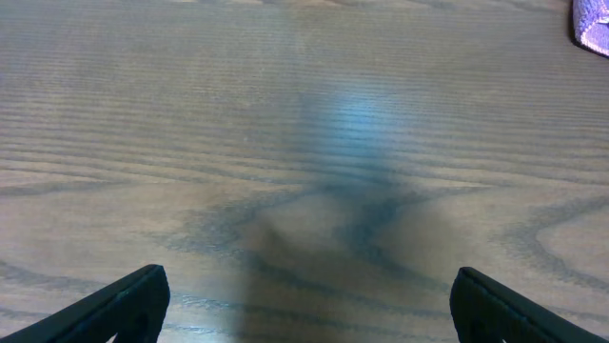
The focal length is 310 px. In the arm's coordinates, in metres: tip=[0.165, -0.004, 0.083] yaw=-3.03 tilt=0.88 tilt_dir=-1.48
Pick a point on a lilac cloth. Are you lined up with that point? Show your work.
Lilac cloth: at (593, 30)
Going straight down, the gripper lands at: (300, 296)
Error right in the image ≈ 0.256 m
Error up in the image ≈ 0.222 m
Image right, in the arm's axes = (cos(yaw), sin(yaw)) = (cos(-3.03), sin(-3.03)) = (-0.994, -0.111)
Image up, in the arm's axes = (-sin(yaw), cos(yaw)) = (0.111, -0.994)
Move = error right × image right + error up × image up = 0.256 × (-0.994, -0.111) + 0.222 × (0.111, -0.994) = (-0.230, -0.249) m
New position = tip + move = (0.165, -0.004) + (-0.230, -0.249) = (-0.065, -0.253) m
Length of the move = √((-0.230)² + (-0.249)²) = 0.339 m
Lined up (within 0.02 m)? 0.339 ≥ 0.02, so no
